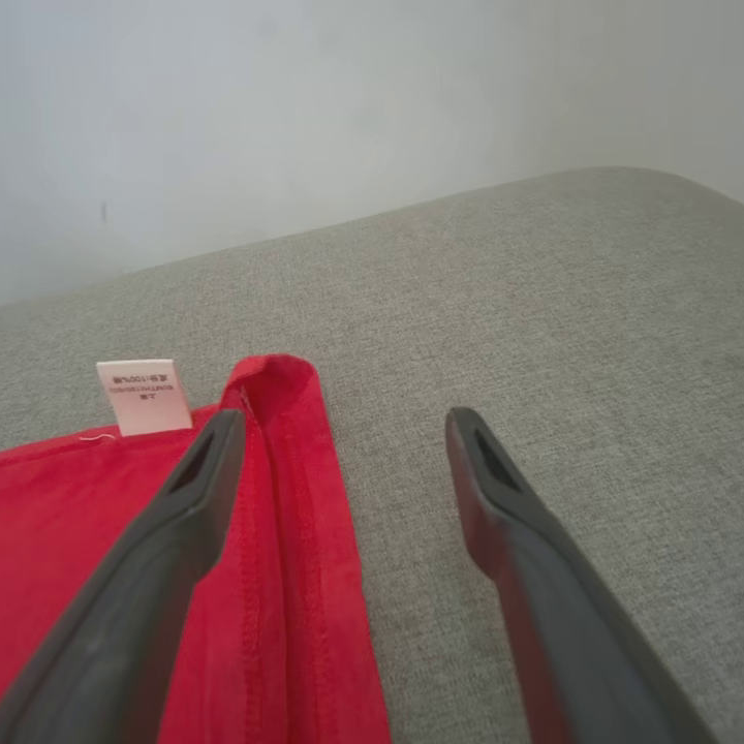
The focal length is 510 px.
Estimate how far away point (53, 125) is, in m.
0.401
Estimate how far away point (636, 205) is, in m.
0.300
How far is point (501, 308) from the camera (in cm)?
22.9
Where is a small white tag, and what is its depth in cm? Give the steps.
Position in the image: (145, 396)
Edges: (109, 399), (183, 389)
Size in the image = sqrt((183 - 109)^2 + (399 - 389)^2) = 75 px
Real size ≈ 2.6 cm
Distance = focal length * real size / size in the image = 510 * 2.6 / 75 = 17.7 cm
